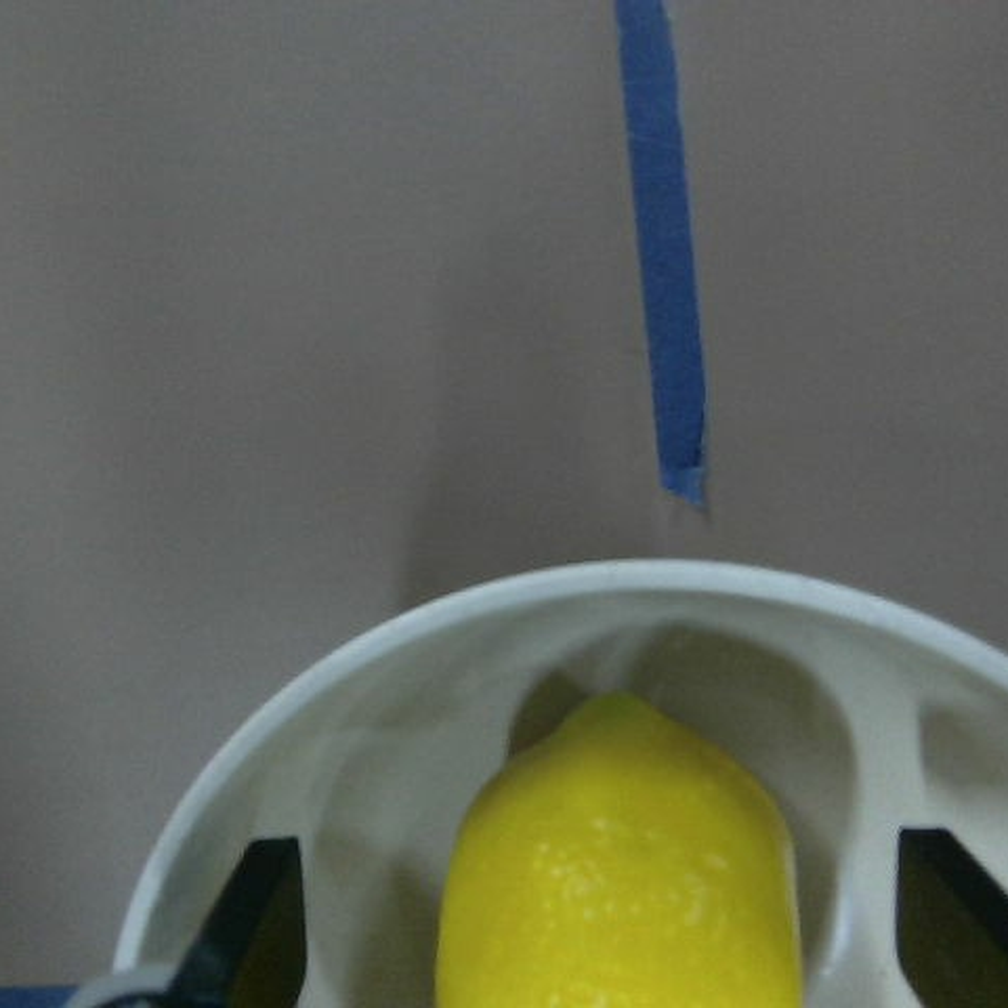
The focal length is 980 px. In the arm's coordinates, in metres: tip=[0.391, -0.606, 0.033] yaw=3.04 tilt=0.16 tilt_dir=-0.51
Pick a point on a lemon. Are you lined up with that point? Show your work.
Lemon: at (622, 870)
Where the gripper would land: (592, 855)
Offset right in the picture ≈ 0.006 m
Offset up in the picture ≈ 0.008 m
Picture right, in the arm's axes = (cos(yaw), sin(yaw)) = (cos(3.04), sin(3.04)) = (-0.995, 0.101)
Picture up, in the arm's axes = (-sin(yaw), cos(yaw)) = (-0.101, -0.995)
Move = offset right · picture right + offset up · picture up = 0.006 · (-0.995, 0.101) + 0.008 · (-0.101, -0.995) = (-0.007, -0.007) m
Goal = tip + move = (0.391, -0.606) + (-0.007, -0.007) = (0.384, -0.613) m
Distance to move = √((-0.007)² + (-0.007)²) = 0.010 m
Lined up (within 0.02 m)? 0.010 < 0.02, so yes
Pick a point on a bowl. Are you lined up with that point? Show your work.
Bowl: at (878, 719)
Where the gripper would land: (592, 855)
Offset right in the picture ≈ 0.053 m
Offset up in the picture ≈ 0.014 m
Picture right, in the arm's axes = (cos(yaw), sin(yaw)) = (cos(3.04), sin(3.04)) = (-0.995, 0.101)
Picture up, in the arm's axes = (-sin(yaw), cos(yaw)) = (-0.101, -0.995)
Move = offset right · picture right + offset up · picture up = 0.053 · (-0.995, 0.101) + 0.014 · (-0.101, -0.995) = (-0.054, -0.009) m
Goal = tip + move = (0.391, -0.606) + (-0.054, -0.009) = (0.337, -0.615) m
Distance to move = √((-0.054)² + (-0.009)²) = 0.055 m
Lined up (within 0.02 m)? 0.055 ≥ 0.02, so no
